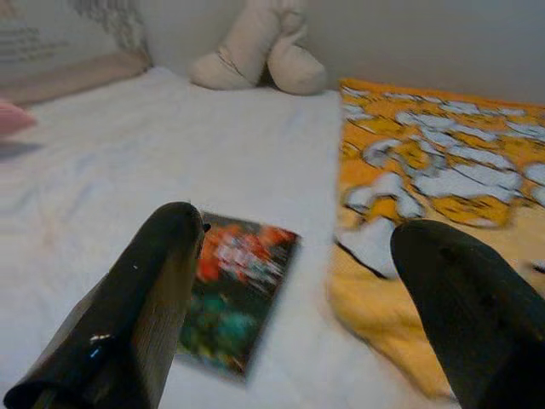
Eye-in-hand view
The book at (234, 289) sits 36 centimetres from the camera.
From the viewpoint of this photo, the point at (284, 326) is 33 centimetres away.
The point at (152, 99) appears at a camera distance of 100 centimetres.
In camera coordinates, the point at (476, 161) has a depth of 71 centimetres.
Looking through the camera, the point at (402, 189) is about 55 centimetres away.
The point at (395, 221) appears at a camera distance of 46 centimetres.
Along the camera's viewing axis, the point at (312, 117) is 93 centimetres out.
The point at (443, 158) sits 71 centimetres from the camera.
